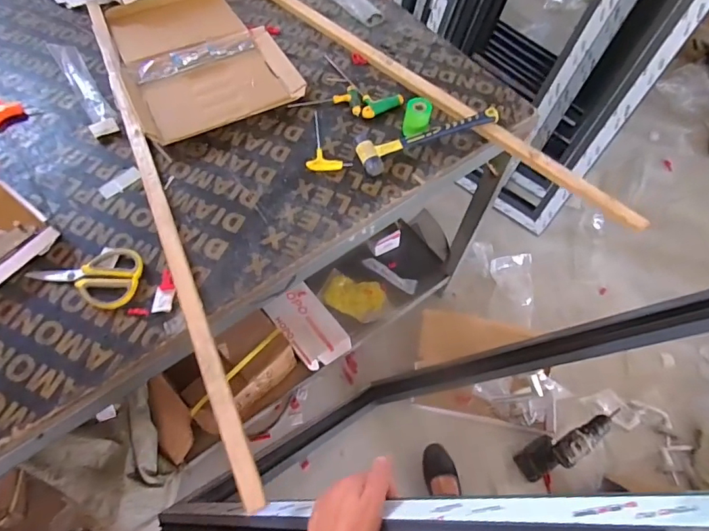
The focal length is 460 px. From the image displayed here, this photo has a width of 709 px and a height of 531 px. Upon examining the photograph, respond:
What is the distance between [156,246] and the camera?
69.0cm

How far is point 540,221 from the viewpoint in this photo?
1.739 m

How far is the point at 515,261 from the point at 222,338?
1033mm

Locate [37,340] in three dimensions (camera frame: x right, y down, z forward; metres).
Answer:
(-0.434, 0.102, 0.612)

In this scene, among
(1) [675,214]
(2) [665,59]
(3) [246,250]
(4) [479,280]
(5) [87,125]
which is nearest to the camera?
(3) [246,250]

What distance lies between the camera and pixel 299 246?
704 mm

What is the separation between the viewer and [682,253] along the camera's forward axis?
1723 mm

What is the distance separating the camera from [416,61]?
0.934 metres

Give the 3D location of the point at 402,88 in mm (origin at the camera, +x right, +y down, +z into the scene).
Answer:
(93, -343, 874)

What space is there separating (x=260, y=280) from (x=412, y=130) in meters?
0.387

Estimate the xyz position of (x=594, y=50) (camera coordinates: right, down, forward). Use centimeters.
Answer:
(78.5, -70.9, 150.8)

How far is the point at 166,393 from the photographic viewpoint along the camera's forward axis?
3.731 ft

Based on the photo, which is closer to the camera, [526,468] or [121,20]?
[121,20]

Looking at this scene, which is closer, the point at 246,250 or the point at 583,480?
the point at 246,250

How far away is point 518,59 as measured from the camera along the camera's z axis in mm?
2205

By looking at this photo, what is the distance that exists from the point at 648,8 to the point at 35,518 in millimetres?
2531

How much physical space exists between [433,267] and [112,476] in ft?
3.497

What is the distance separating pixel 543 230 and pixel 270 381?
3.804ft

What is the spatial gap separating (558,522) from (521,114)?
741mm

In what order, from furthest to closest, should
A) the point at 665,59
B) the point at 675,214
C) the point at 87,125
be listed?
the point at 675,214 → the point at 665,59 → the point at 87,125

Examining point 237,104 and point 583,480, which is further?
point 583,480

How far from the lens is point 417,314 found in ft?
4.902

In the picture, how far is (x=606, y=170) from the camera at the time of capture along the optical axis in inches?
77.89
